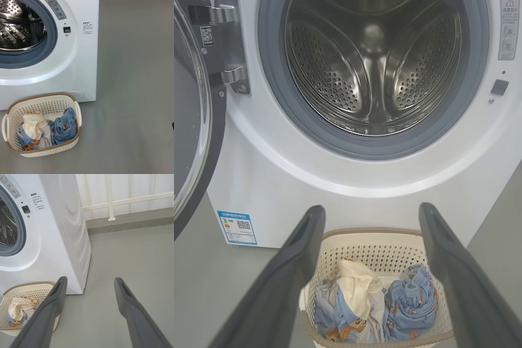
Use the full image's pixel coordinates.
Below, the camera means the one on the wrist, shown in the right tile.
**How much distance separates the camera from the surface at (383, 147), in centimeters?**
about 41 cm

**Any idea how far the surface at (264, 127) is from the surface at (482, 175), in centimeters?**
about 39 cm

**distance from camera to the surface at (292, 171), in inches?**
about 17 in

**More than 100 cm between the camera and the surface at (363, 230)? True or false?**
false

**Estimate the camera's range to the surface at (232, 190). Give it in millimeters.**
about 475 mm

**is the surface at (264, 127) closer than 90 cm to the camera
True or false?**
true

